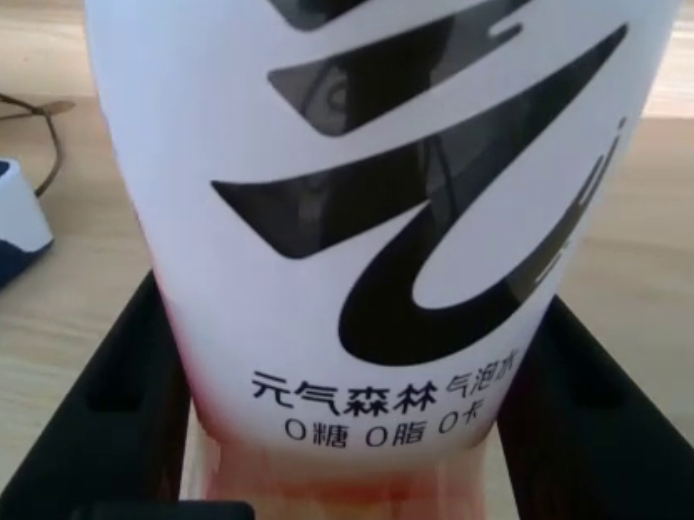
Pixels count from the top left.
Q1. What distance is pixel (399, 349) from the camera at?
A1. 71 mm

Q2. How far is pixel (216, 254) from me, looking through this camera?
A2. 64 mm

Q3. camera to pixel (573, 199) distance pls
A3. 66 mm

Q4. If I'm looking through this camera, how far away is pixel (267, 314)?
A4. 67 mm

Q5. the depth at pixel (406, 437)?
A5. 82 mm

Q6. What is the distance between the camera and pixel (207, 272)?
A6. 66 mm

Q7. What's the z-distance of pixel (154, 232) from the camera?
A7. 68 mm

